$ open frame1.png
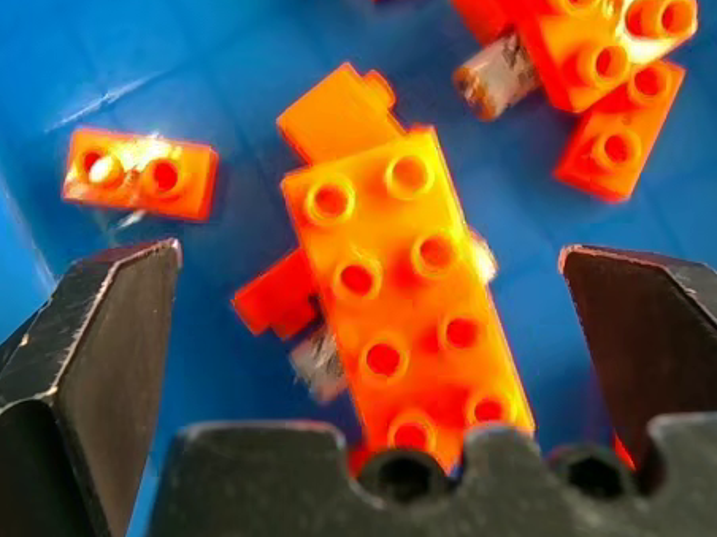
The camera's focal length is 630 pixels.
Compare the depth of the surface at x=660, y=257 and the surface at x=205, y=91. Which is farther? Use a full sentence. Comparing how far the surface at x=660, y=257 and the surface at x=205, y=91 are from the camera, the farther is the surface at x=205, y=91.
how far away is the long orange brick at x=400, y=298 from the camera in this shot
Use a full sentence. The long orange brick at x=400, y=298 lies at roughly 4.4 inches from the camera.
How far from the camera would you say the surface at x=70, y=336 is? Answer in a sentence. The distance between the camera and the surface at x=70, y=336 comes out to 2.6 inches.
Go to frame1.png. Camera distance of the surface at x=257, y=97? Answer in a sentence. The distance between the camera and the surface at x=257, y=97 comes out to 5.5 inches.
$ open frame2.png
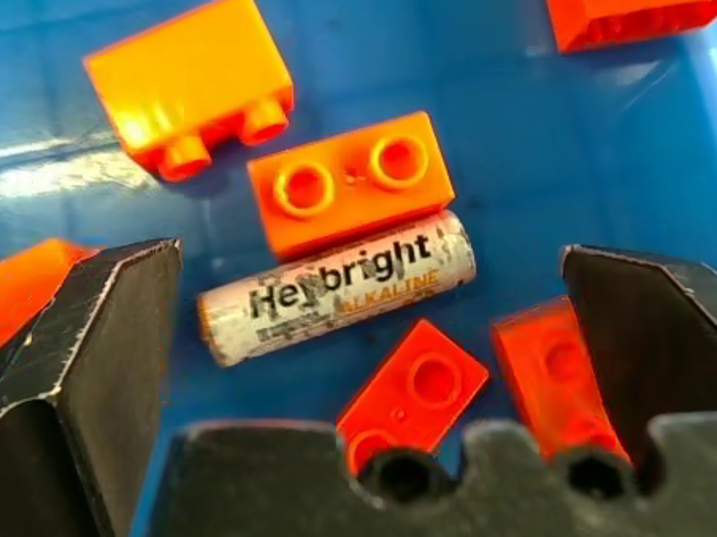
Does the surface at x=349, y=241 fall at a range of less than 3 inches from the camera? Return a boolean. False
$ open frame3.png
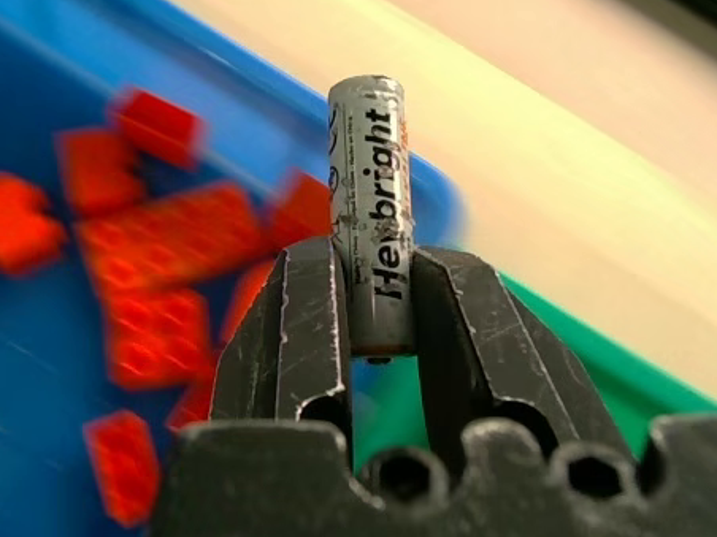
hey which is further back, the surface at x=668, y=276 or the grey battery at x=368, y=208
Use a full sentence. Comparing the grey battery at x=368, y=208 and the surface at x=668, y=276, the more distant object is the surface at x=668, y=276.
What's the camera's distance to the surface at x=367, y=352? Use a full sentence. Seen from the camera, the surface at x=367, y=352 lies at a depth of 4.0 inches.
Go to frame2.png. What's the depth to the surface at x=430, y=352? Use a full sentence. From the lens, the surface at x=430, y=352 is about 4.4 inches away.
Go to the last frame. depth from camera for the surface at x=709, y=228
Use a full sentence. In camera coordinates, the surface at x=709, y=228 has a depth of 12.3 inches.
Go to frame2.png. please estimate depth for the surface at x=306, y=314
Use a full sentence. Seen from the camera, the surface at x=306, y=314 lies at a depth of 4.3 inches.
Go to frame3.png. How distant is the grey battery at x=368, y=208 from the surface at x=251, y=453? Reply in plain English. Straight-line distance, the surface at x=251, y=453 to the grey battery at x=368, y=208: 2.3 inches.
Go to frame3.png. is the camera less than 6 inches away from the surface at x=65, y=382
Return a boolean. False
